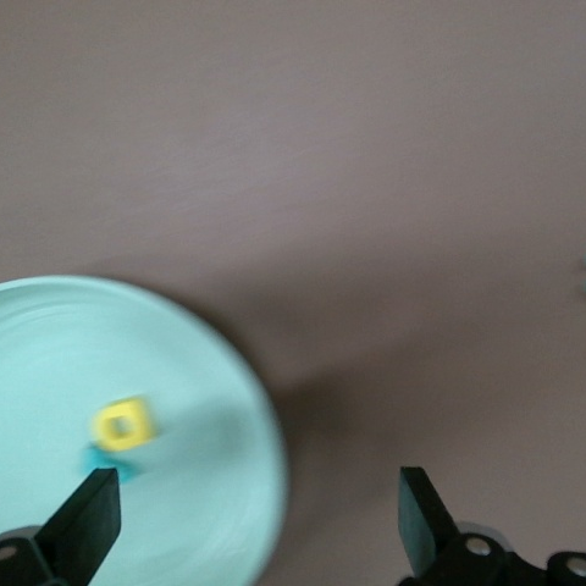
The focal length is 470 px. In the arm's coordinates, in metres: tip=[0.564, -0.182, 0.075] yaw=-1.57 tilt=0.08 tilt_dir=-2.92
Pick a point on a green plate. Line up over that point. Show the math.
Green plate: pixel (6, 375)
Spot straight below the gripper: (266, 410)
Offset right in the image ≈ -0.128 m
Offset up in the image ≈ 0.015 m
Image right, in the arm's axes = (cos(yaw), sin(yaw)) = (cos(-1.57), sin(-1.57)) = (0.001, -1.000)
Image up, in the arm's axes = (-sin(yaw), cos(yaw)) = (1.000, 0.001)
Move = offset right × image right + offset up × image up = -0.128 × (0.001, -1.000) + 0.015 × (1.000, 0.001) = (0.015, 0.128) m
New position = tip + move = (0.564, -0.182) + (0.015, 0.128) = (0.579, -0.054) m
Length of the move = √(0.015² + 0.128²) = 0.129 m
Lined up to begin with (within 0.02 m)? 0.129 ≥ 0.02, so no
